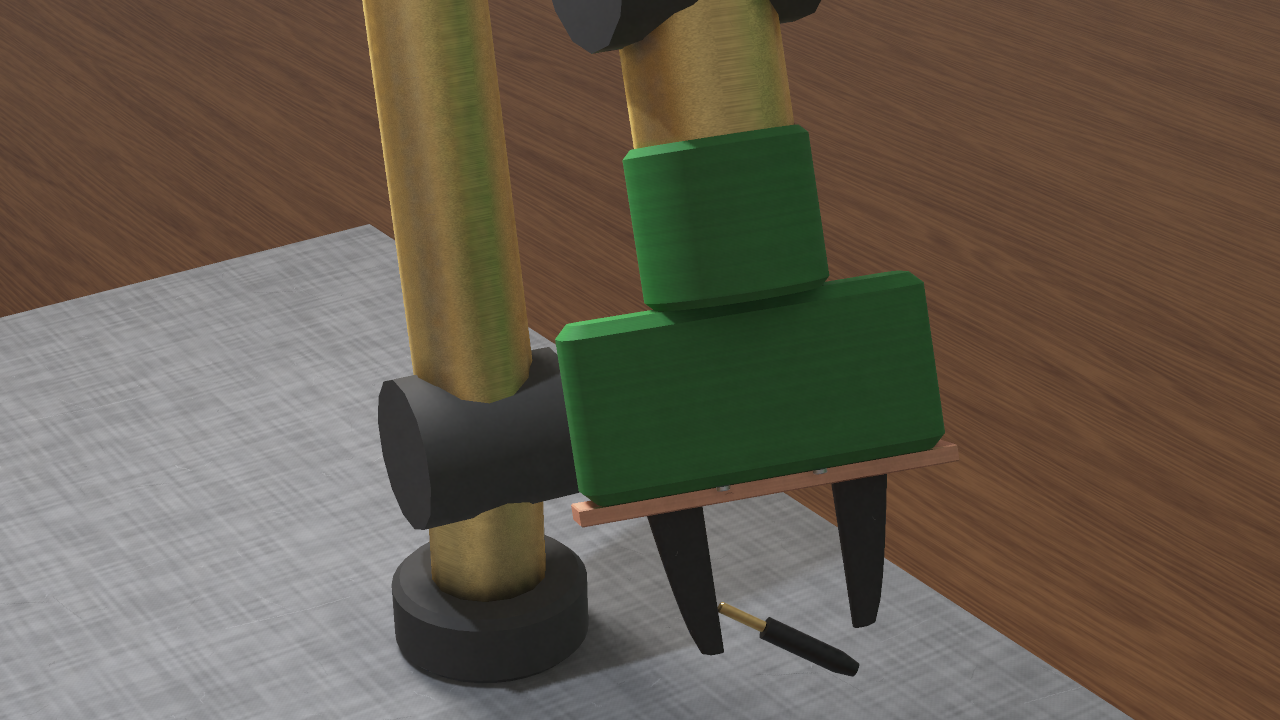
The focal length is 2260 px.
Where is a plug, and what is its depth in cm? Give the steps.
Location: (795, 641)
Edge pixels: (718, 605), (856, 670)
Size in pixels = sqrt((856 - 718)^2 + (670 - 605)^2) = 153 px
True size: about 5.4 cm
Distance from the camera = focal length * true size / size in pixels = 2260 * 5.4 / 153 = 79.8 cm
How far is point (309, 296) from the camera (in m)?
1.465
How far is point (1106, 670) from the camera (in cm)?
228.9
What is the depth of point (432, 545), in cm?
106.5
